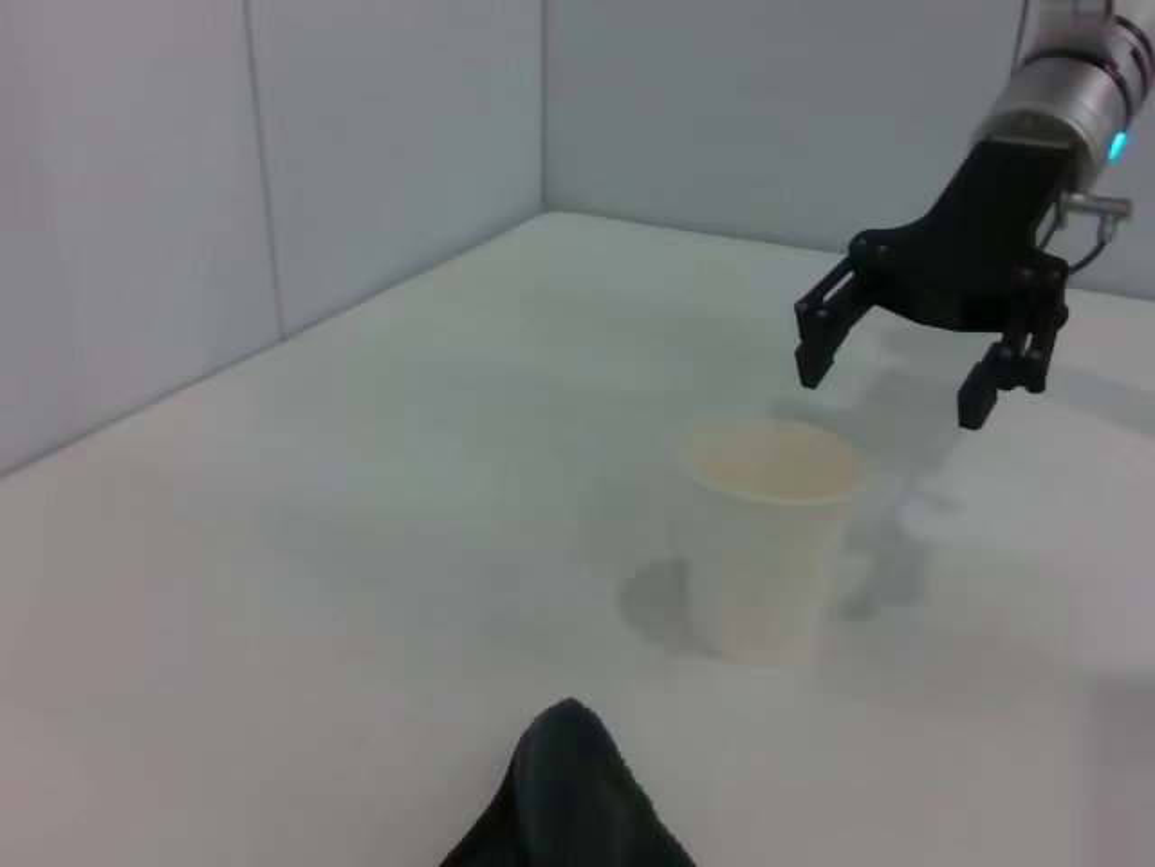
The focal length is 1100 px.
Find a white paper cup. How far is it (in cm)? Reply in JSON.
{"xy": [769, 562], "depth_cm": 41.7}
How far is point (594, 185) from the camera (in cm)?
104.5
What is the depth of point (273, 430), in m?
0.62
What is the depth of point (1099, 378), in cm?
73.2
